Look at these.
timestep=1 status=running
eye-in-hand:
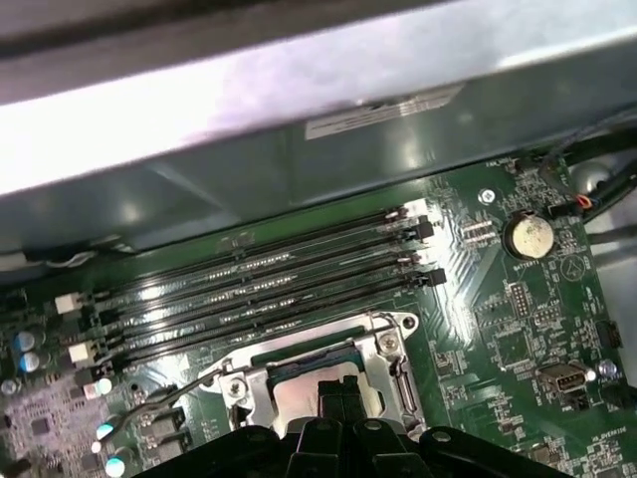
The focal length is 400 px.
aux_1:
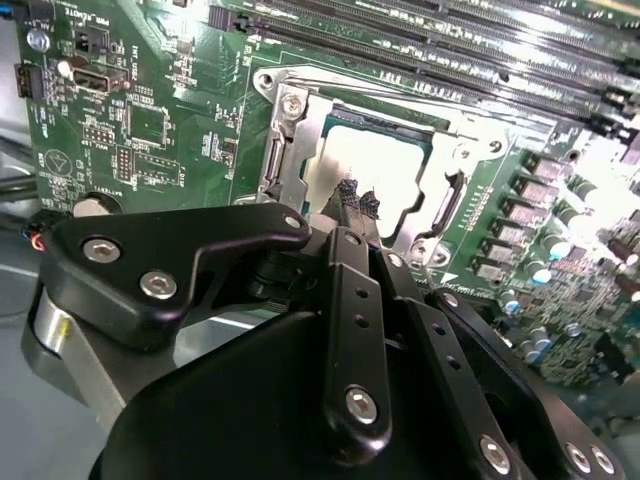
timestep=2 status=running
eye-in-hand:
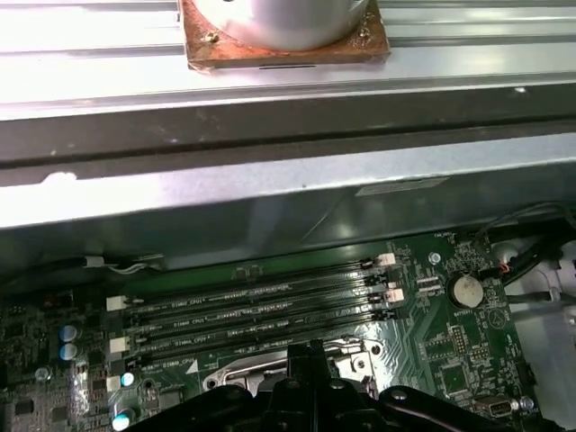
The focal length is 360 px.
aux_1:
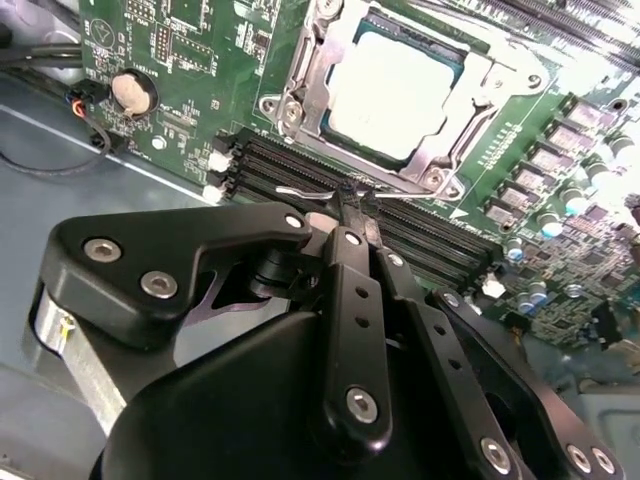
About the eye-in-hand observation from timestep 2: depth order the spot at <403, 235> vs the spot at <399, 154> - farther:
The spot at <403, 235>
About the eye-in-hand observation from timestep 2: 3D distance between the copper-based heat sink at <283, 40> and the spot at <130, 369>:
9 in
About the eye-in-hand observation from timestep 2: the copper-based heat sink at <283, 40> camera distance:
10 in
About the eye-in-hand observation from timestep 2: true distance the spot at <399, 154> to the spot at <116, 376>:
7 in
